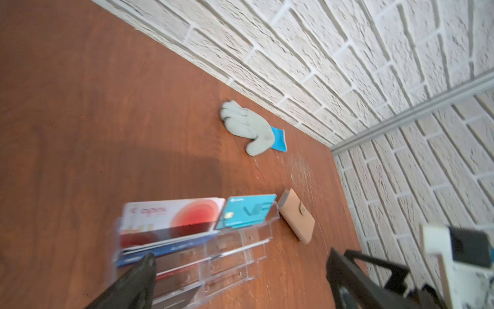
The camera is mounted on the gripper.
Question: Tell the distance of the fingers tips to the blue card near column 246, row 210. [centimetres] Reply in plain English.
Answer: Distance from the fingertips to the blue card near column 246, row 210: 13.7 centimetres.

